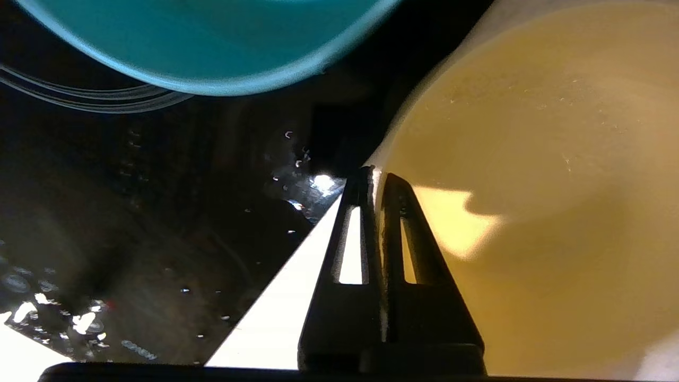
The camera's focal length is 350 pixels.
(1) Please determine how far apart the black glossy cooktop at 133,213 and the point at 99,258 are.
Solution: about 3.9 cm
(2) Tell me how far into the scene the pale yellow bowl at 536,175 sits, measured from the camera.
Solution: about 14.3 cm
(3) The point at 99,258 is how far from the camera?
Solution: about 17.9 cm
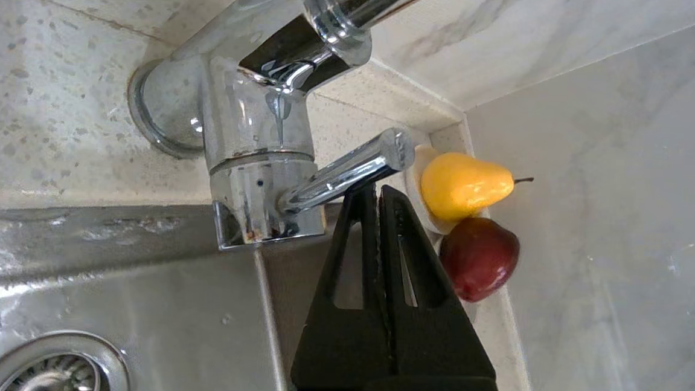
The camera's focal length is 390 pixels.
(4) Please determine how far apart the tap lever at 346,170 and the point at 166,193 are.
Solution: about 10.9 cm
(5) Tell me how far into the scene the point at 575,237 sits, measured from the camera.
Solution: about 41.5 cm
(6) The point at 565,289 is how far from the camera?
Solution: about 41.8 cm
